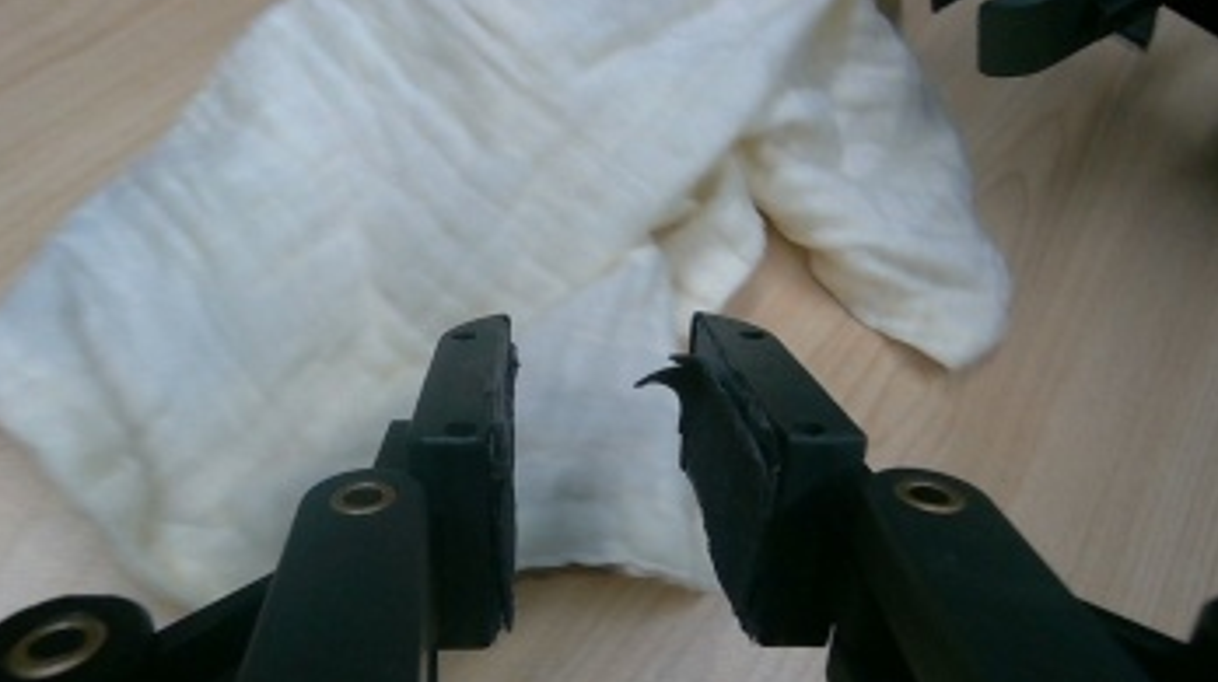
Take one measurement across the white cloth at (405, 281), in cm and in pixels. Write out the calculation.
True size ~ 23.8 cm
Endpoints: (9, 298), (999, 258)
Apparent size = sqrt((999 - 9)**2 + (298 - 258)**2) = 991 px
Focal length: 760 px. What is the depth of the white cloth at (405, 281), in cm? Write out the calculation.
Distance from the camera = focal length * true size / apparent size = 760 * 23.8 / 991 = 18.3 cm
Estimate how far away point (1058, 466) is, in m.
0.188
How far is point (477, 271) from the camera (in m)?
0.177
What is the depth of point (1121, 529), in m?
0.183
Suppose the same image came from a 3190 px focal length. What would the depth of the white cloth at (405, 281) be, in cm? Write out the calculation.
Distance from the camera = focal length * true size / apparent size = 3190 * 23.8 / 991 = 76.6 cm
